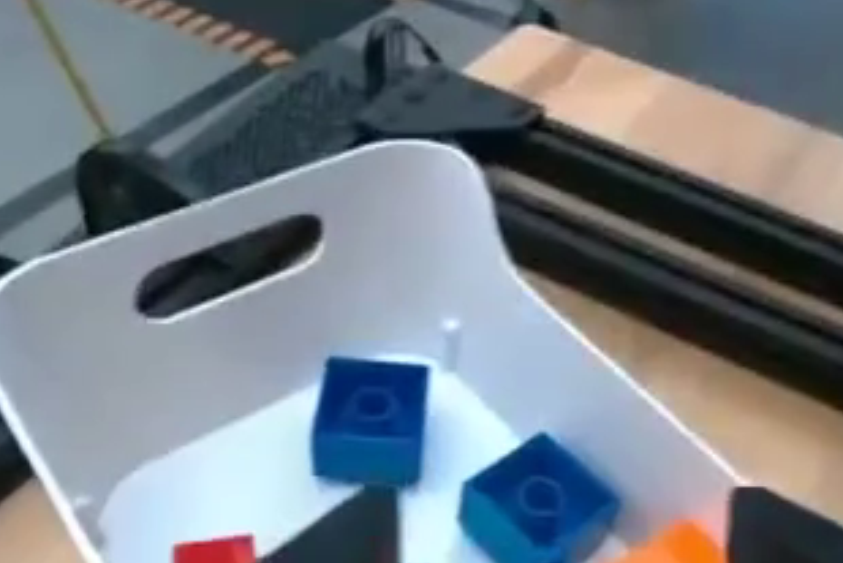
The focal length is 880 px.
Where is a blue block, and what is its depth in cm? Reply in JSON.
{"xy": [368, 431], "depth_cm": 26.6}
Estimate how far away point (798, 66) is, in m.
2.043
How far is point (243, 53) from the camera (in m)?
1.879
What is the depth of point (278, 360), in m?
0.276
